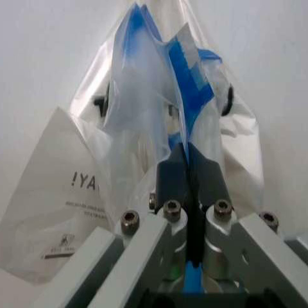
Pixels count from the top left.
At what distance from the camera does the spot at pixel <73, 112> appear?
0.282 meters
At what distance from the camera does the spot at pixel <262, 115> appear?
0.366 meters
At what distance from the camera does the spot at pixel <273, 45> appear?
0.335 meters
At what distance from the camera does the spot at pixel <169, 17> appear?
0.276 meters
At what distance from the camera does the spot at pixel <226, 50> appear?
0.319 meters
